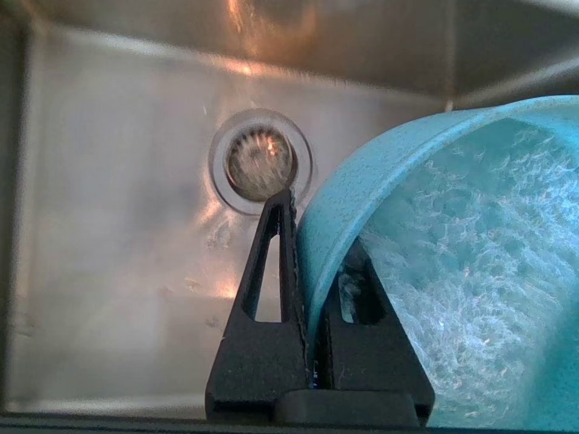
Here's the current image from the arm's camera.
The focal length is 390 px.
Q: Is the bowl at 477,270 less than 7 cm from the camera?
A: No
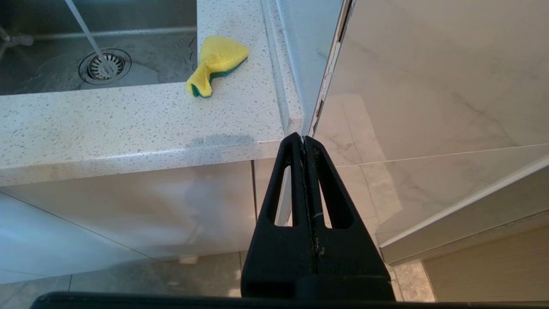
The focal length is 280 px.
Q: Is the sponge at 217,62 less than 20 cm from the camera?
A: No
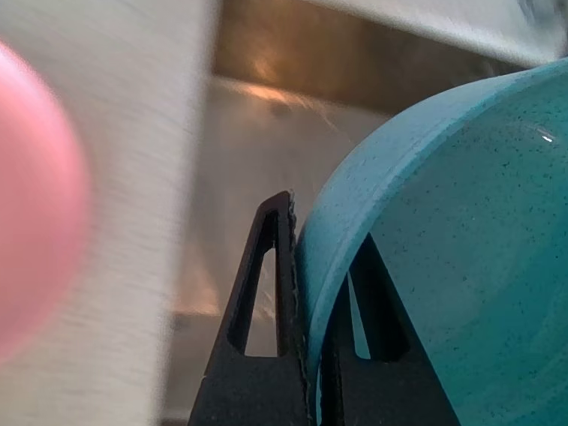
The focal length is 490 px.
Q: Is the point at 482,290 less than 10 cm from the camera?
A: No
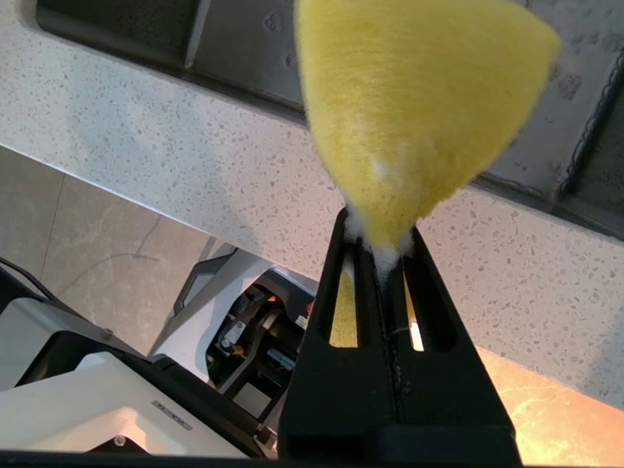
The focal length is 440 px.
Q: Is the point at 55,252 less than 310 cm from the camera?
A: Yes
